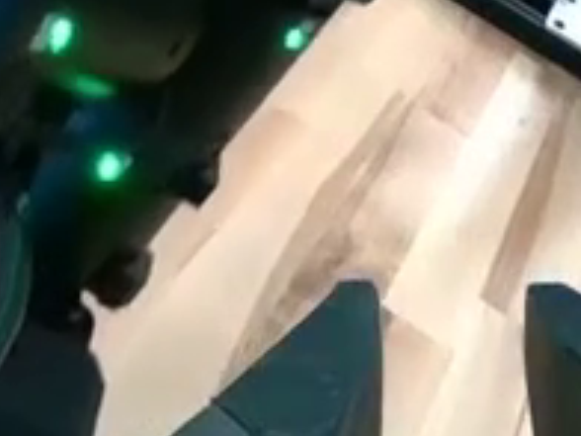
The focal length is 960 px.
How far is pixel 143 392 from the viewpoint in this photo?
40.3 centimetres

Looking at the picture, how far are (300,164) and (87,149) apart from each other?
28.5 centimetres

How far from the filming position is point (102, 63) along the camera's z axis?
21.3cm

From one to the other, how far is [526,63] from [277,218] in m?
0.300

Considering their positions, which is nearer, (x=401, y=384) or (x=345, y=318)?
(x=345, y=318)

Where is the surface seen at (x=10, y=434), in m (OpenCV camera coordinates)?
(-0.066, 0.051, 0.239)

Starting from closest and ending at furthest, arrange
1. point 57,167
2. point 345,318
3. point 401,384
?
point 345,318 → point 57,167 → point 401,384

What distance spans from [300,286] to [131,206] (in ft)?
0.687

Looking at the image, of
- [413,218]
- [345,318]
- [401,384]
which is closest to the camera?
[345,318]

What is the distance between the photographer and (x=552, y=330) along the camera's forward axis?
0.300ft

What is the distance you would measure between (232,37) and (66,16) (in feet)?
0.188

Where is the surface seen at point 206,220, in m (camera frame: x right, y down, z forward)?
(-0.040, 0.001, 0.479)

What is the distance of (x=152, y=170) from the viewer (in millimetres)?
267

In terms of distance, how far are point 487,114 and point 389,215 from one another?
14.7 cm

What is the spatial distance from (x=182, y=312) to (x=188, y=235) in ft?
0.152

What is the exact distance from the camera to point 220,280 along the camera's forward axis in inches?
18.01

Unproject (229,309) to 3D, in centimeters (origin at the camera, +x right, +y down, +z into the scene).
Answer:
(-2.7, 4.2, 44.9)

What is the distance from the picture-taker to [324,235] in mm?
503

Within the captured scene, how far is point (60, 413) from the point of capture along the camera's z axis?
246 millimetres

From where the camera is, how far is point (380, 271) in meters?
0.502

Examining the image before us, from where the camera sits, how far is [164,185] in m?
0.273

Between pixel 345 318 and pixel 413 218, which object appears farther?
pixel 413 218
